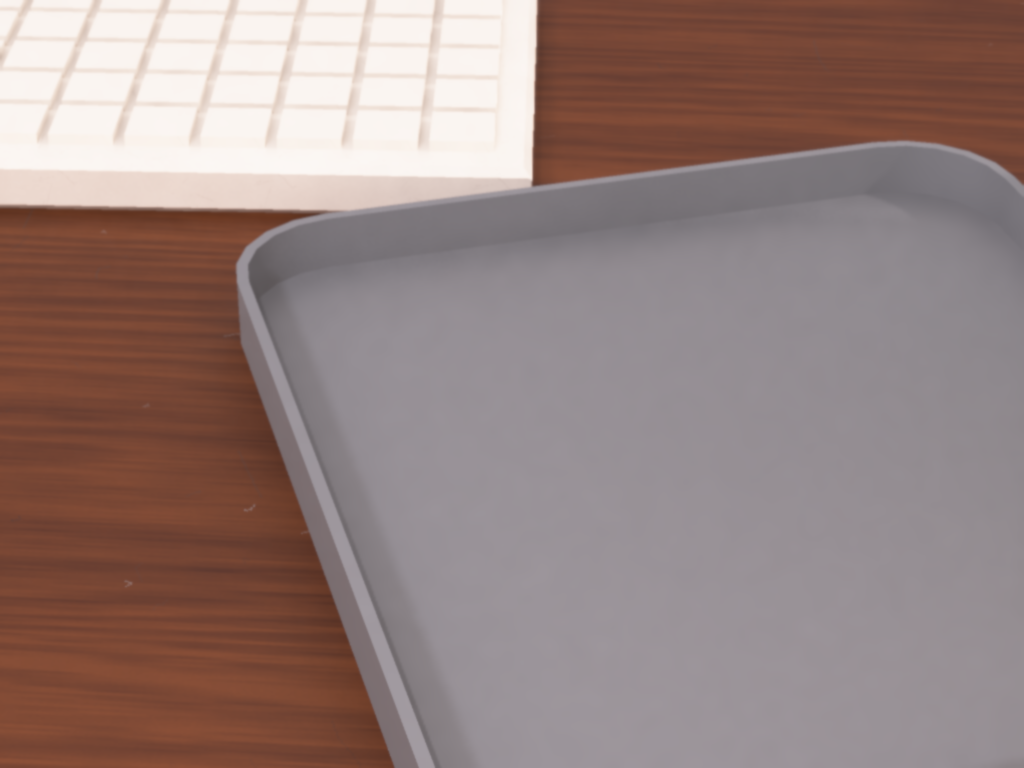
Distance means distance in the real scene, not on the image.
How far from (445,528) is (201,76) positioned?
0.626 ft

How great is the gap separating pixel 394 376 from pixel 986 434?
0.423ft

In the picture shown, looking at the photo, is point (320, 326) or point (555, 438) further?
point (320, 326)

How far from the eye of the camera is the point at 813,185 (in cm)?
58.4

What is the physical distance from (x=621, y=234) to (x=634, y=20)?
13.3cm

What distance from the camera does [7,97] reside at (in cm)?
60.0

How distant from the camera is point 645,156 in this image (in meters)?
0.61

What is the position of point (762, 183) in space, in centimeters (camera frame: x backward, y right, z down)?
(-58.0, 6.2, -5.0)

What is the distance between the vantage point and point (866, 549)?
18.34 inches

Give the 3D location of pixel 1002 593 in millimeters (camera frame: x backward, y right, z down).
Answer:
(-454, 95, 41)

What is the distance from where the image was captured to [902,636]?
443 millimetres

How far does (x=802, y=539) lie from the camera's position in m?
0.47

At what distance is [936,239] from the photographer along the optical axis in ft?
1.87

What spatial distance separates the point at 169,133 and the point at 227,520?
0.14 metres

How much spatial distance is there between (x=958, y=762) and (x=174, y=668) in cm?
14.5

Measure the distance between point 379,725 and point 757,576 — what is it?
0.08 meters

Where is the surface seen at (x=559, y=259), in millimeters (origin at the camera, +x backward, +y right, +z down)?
(-561, 11, -30)

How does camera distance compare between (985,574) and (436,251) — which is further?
(436,251)

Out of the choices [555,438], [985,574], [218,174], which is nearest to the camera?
[985,574]

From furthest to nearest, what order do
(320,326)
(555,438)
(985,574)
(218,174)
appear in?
(218,174) → (320,326) → (555,438) → (985,574)

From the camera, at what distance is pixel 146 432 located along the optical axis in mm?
503

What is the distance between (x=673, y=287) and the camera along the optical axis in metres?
0.55
